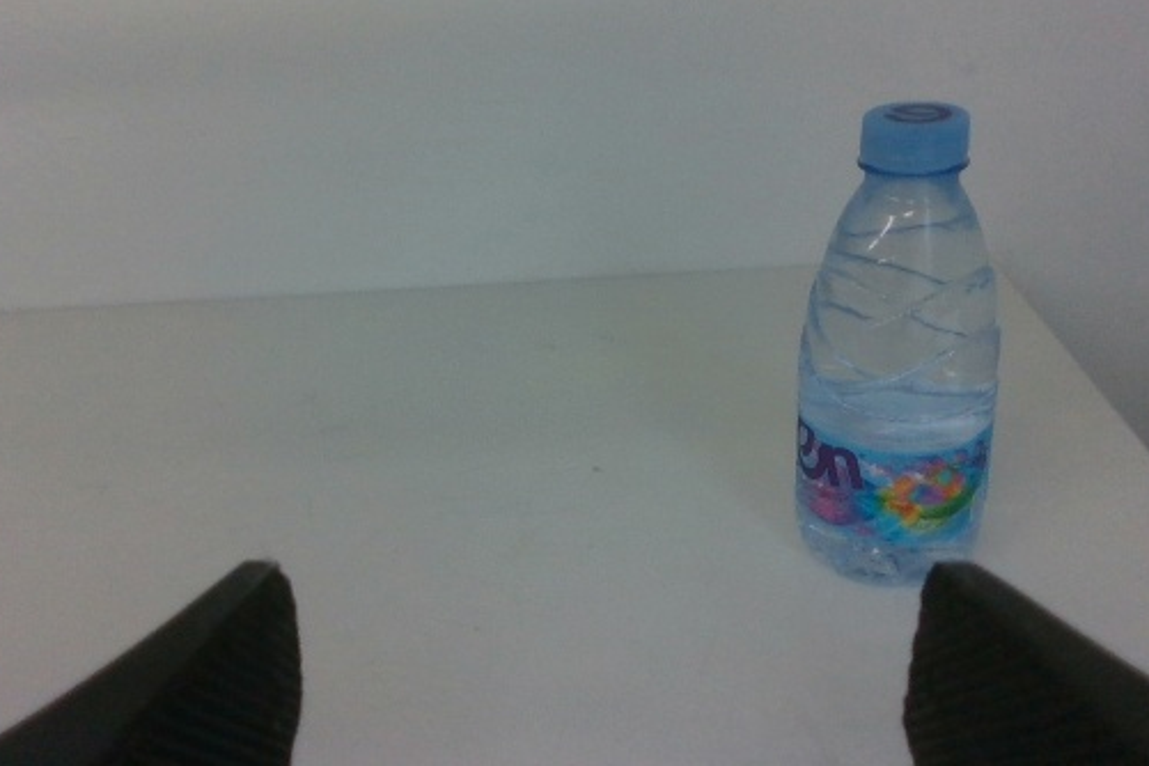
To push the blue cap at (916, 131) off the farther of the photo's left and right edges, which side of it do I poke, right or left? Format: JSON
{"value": "right"}
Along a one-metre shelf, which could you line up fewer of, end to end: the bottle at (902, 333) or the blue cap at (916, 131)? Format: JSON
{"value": "the bottle"}
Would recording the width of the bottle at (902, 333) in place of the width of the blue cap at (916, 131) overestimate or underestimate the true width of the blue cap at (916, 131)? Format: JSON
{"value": "overestimate"}
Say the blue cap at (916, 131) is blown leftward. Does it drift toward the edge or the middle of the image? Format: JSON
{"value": "the middle"}
